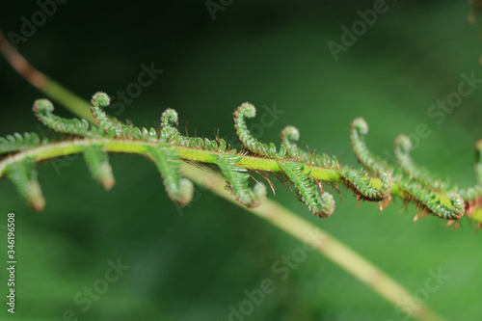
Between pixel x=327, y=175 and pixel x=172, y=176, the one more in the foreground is pixel x=172, y=176.
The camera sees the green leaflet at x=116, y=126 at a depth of 9.0 inches.
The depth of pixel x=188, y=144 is 9.2 inches.
